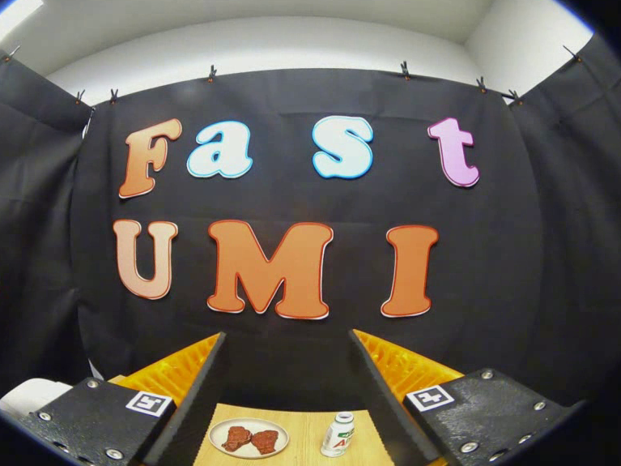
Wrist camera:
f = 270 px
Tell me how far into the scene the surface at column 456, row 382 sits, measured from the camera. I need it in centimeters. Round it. 7 cm
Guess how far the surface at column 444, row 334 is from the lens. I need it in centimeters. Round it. 69 cm
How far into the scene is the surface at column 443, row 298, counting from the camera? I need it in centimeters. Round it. 70 cm
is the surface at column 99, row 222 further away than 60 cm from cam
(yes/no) yes
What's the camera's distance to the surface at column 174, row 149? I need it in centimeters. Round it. 79 cm
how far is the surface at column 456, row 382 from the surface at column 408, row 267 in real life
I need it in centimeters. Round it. 68 cm
